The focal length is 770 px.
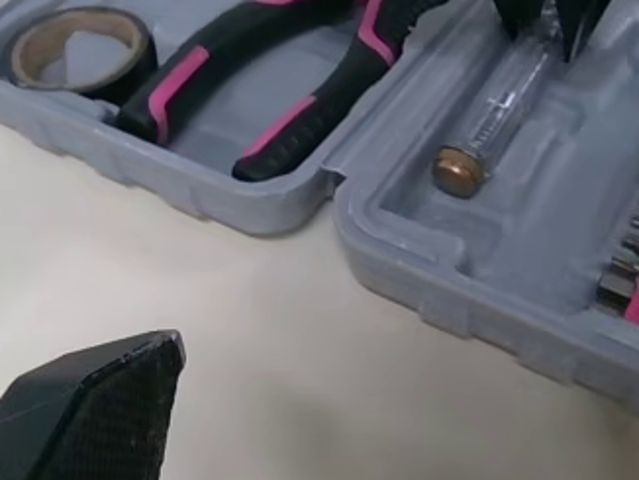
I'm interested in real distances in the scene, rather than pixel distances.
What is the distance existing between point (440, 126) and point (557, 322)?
0.07m

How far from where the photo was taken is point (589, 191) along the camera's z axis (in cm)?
19.6

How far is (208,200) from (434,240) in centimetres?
5.9

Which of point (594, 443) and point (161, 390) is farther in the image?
point (594, 443)

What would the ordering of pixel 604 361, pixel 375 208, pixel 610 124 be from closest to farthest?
pixel 604 361
pixel 375 208
pixel 610 124

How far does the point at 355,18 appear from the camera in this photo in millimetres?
255

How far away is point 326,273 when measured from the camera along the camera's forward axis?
0.19m

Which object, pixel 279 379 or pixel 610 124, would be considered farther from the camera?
pixel 610 124

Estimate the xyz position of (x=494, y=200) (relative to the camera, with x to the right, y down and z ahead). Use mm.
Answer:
(44, -10, 195)

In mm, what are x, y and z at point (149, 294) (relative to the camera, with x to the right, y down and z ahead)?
(-41, 13, 192)

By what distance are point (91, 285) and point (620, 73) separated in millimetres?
156

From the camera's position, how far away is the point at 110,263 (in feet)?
0.65

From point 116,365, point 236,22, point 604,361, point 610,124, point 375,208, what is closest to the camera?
point 116,365

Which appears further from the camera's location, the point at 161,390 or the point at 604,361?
the point at 604,361

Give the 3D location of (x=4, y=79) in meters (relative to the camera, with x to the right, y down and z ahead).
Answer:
(-0.092, -0.047, 0.240)

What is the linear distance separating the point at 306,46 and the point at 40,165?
85 millimetres

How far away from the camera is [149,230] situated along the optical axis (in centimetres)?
20.6

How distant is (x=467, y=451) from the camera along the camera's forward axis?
160 millimetres

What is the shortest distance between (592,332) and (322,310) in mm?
63

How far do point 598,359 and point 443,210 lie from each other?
0.06 metres

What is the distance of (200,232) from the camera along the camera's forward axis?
20.4 centimetres

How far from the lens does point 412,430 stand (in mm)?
164

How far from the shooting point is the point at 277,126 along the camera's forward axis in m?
0.21
